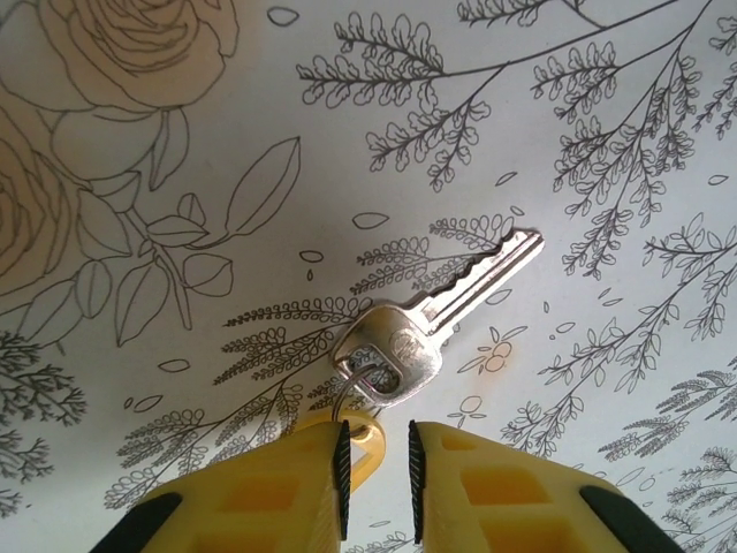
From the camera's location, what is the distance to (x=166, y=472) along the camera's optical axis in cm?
9.8

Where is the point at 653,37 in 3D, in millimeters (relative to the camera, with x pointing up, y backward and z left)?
(47, -87, -55)

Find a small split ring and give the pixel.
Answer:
(350, 396)

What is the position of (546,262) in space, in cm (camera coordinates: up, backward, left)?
(0.3, -10.3, -4.0)

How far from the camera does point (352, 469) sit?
111 millimetres

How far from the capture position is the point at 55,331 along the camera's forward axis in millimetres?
79

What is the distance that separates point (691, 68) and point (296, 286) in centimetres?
9.3

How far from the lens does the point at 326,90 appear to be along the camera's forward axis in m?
0.075

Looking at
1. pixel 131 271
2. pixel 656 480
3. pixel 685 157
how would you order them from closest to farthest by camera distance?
pixel 131 271 < pixel 685 157 < pixel 656 480

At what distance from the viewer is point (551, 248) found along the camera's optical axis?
10.2cm

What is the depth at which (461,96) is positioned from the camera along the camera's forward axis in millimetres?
82

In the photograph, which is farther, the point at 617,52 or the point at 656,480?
the point at 656,480

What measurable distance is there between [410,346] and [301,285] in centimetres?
2.9

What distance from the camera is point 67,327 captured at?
7.9 centimetres

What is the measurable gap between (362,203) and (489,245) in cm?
3.1

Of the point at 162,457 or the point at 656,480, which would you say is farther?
the point at 656,480

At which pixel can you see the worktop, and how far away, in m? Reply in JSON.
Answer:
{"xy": [645, 139], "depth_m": 0.097}

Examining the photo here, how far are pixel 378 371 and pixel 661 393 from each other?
0.309 feet

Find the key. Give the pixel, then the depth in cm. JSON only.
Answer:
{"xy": [445, 310], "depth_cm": 9.9}

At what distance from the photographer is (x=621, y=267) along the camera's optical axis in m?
0.110
